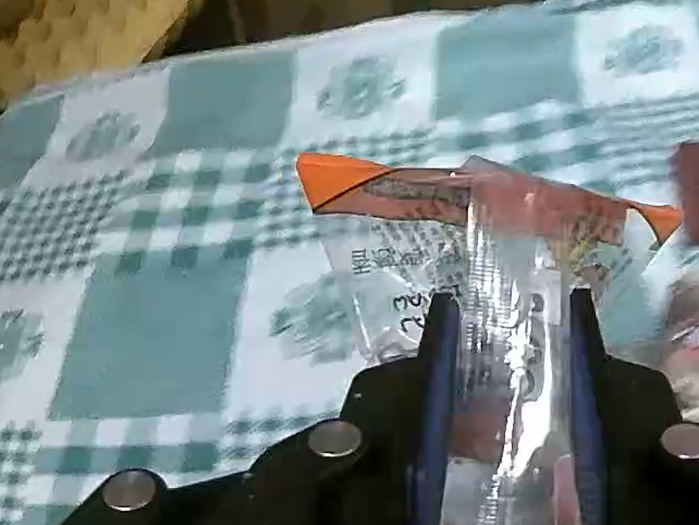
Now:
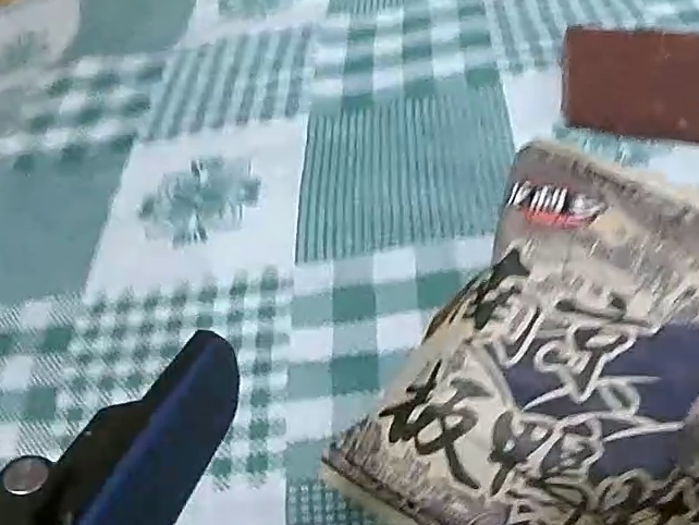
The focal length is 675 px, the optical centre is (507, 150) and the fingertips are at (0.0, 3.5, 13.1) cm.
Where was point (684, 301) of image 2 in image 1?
out of view
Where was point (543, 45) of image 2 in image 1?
[653, 157]
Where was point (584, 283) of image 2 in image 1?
out of view
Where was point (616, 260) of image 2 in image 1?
out of view
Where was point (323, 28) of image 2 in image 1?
[436, 133]
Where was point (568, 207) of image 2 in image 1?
out of view
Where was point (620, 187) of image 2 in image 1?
out of view
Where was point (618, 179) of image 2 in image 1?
out of view
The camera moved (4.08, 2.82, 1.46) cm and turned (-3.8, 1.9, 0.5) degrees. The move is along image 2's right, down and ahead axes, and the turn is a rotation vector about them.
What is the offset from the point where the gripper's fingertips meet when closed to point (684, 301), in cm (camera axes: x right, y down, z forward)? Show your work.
Match in image 1: out of view, so can't triangulate
Depth by eye ≈ 15.5 cm
Right of the camera ≈ 4.2 cm
Down from the camera ≈ 3.6 cm
From the fingertips = (right, down, depth) − fingertips = (4.2, 3.6, 15.5) − (0.0, 3.5, 13.1) = (4.2, 0.1, 2.4) cm
Between the fingers? no
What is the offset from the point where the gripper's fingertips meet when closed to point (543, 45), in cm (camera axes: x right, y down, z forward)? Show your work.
Match in image 1: (653, 157)
Lens distortion: small
Corrected for the turn = (653, 157) rotated by (3.8, -1.9, -0.5) degrees = (630, 111)
Shift in x = 630 − 543 = 87 px
Pixels from centre = 630 − 507 = 123 px
Depth = (focal length × move right − pixels from centre × move ahead) / shift = (675 × 4.08 − 123 × 1.46) / 87 = (2754 − 179.58) / 87 = 2574.42 / 87 = 29.6 cm
Right of the camera = (x − centre x) × depth / focal length = (543 − 507) × 29.6 / 675 = 1.6 cm
Down from the camera = (y − centre y) × depth / focal length = (45 − 150) × 29.6 / 675 = -4.6 cm
From the fingertips = (right, down, depth) − fingertips = (1.6, -4.6, 29.6) − (0.0, 3.5, 13.1) = (1.6, -8.1, 16.5) cm
Between the fingers? no
